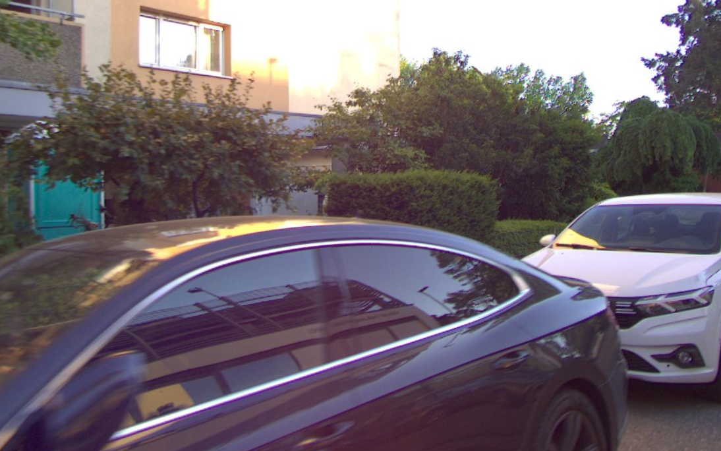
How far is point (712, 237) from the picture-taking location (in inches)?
258

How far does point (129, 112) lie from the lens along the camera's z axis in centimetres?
622

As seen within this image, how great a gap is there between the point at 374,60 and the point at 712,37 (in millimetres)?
29529

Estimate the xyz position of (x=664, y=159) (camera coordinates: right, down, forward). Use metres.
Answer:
(16.31, -3.53, 37.08)

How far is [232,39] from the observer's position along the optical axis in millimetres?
15364

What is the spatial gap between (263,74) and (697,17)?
3482 cm

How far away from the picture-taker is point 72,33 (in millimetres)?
10169

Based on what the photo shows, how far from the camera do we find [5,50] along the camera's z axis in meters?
9.42

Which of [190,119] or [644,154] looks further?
[644,154]

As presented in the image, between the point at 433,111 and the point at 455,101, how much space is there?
0.51 metres

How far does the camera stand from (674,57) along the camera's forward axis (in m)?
44.2

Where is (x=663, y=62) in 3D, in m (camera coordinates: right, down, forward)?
(19.68, -10.32, 44.35)

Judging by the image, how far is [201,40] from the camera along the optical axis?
1506cm

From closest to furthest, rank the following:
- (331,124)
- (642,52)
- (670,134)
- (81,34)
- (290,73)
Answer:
(81,34) → (331,124) → (290,73) → (670,134) → (642,52)

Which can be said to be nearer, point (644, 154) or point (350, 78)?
point (350, 78)

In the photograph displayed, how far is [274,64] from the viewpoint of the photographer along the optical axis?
1631 cm

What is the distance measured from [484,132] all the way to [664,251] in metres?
8.96

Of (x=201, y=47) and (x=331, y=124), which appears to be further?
(x=201, y=47)

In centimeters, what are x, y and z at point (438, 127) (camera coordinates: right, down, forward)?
(150, -185, 1288)

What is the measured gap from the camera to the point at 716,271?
508 centimetres

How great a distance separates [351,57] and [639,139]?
23.4 meters

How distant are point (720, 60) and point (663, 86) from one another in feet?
15.0

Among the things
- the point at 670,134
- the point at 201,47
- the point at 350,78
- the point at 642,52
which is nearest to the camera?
the point at 201,47
